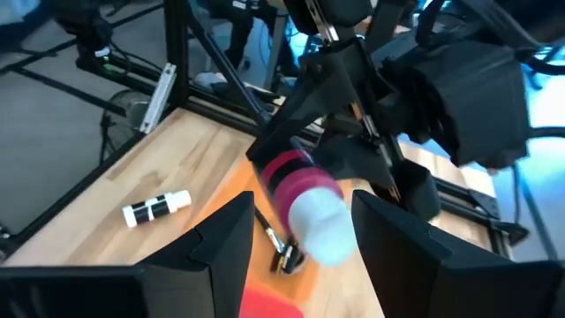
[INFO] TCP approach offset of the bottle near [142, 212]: 28 cm.
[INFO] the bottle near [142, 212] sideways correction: Left: 22 cm.
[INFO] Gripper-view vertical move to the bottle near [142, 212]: Down.
